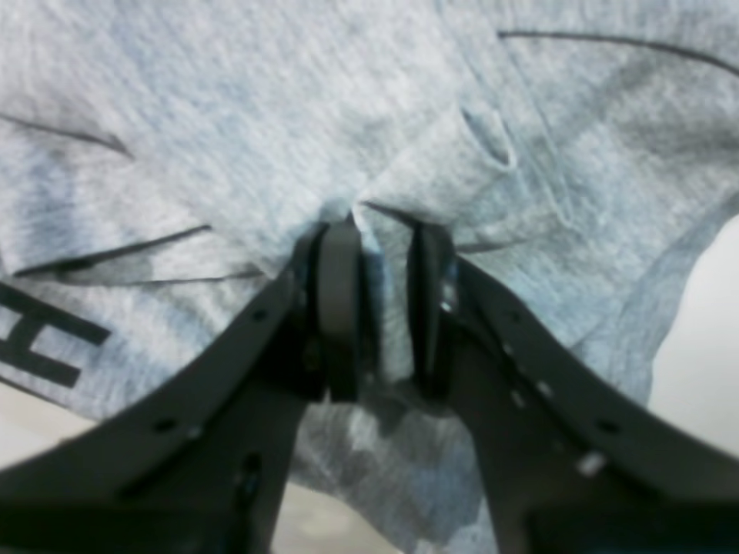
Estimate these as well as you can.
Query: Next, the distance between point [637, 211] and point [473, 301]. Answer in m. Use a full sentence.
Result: The straight-line distance between point [637, 211] and point [473, 301] is 0.073 meters.
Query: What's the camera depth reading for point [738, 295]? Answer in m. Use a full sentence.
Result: Seen from the camera, point [738, 295] lies at a depth of 0.136 meters.
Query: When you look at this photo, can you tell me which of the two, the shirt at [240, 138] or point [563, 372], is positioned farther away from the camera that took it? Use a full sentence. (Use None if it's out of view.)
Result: Of the shirt at [240, 138] and point [563, 372], the one sitting further away is the shirt at [240, 138].
